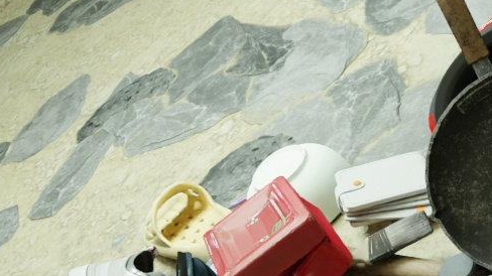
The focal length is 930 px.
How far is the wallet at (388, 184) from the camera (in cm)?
107.4
